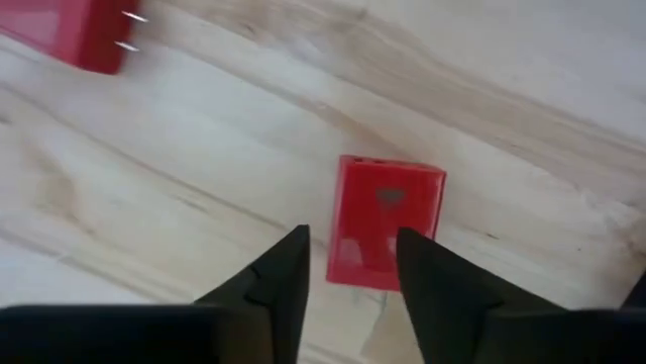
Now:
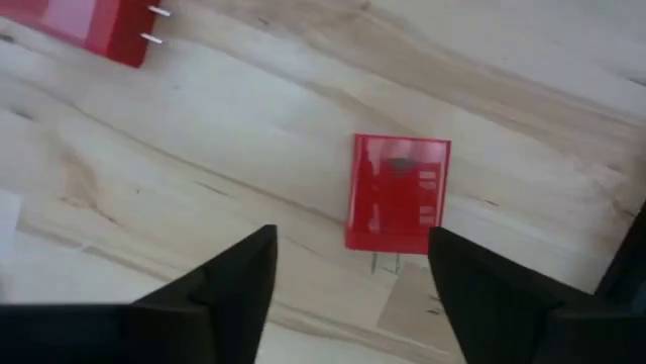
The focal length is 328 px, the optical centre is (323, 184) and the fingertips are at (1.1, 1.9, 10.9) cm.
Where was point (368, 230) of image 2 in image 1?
[353, 263]
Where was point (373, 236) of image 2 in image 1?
[357, 269]
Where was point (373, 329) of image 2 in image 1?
[356, 357]
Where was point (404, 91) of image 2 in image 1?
[400, 110]
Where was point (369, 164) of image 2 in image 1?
[356, 192]
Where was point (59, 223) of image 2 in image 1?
[36, 232]
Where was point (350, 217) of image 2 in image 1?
[334, 248]
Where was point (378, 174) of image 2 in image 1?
[365, 204]
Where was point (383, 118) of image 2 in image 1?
[376, 139]
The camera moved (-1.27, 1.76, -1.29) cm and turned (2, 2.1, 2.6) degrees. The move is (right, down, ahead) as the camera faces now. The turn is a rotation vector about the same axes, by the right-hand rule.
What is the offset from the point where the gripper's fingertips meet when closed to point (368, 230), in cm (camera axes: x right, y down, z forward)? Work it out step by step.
Match in image 1: (353, 263)
Lens distortion: small
Corrected for the turn = (353, 263) rotated by (-2, -2.1, -2.6) degrees = (345, 274)
Disparity in y = 274 - 230 = 44 px
Pixels from centre = 274 - 184 = 90 px
Depth = (focal length · move down - pixels from centre · move ahead) / disparity = (328 · 1.76 - 90 · (-1.29)) / 44 = (577.28 - (-116.1)) / 44 = 693.38 / 44 = 15.8 cm
Right of the camera = (x - centre x) · depth / focal length = (368 - 323) · 15.8 / 328 = 2.2 cm
Down from the camera = (y - centre y) · depth / focal length = (230 - 184) · 15.8 / 328 = 2.2 cm
Offset = (right, down, depth) - fingertips = (2.2, 2.2, 15.8) - (1.1, 1.9, 10.9) = (1.1, 0.3, 4.9) cm
Would closing now pinch that exact spot? no
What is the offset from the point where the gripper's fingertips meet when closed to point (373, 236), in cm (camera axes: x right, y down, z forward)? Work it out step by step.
Match in image 1: (357, 269)
Lens distortion: small
Corrected for the turn = (357, 269) rotated by (-2, -2.1, -2.6) degrees = (349, 280)
Disparity in y = 280 - 236 = 44 px
Pixels from centre = 280 - 184 = 96 px
Depth = (focal length · move down - pixels from centre · move ahead) / disparity = (328 · 1.76 - 96 · (-1.29)) / 44 = (577.28 - (-123.84)) / 44 = 701.12 / 44 = 15.9 cm
Right of the camera = (x - centre x) · depth / focal length = (373 - 323) · 15.9 / 328 = 2.4 cm
Down from the camera = (y - centre y) · depth / focal length = (236 - 184) · 15.9 / 328 = 2.5 cm
Offset = (right, down, depth) - fingertips = (2.4, 2.5, 15.9) - (1.1, 1.9, 10.9) = (1.3, 0.6, 5.0) cm
Would closing now pinch that exact spot? no
